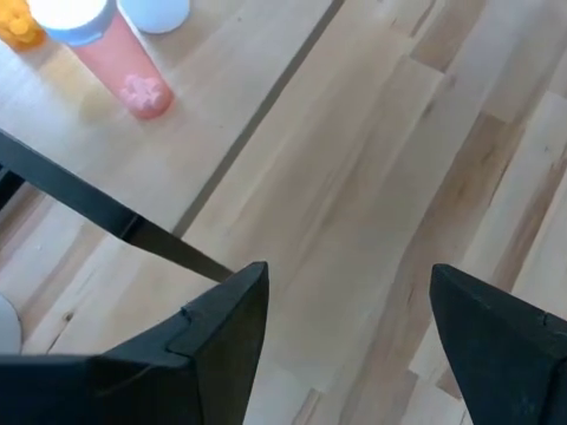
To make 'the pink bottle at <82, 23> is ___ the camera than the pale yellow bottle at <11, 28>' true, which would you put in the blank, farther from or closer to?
closer to
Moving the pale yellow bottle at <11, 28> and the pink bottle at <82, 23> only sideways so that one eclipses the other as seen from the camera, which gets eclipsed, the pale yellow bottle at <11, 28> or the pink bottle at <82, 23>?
the pale yellow bottle
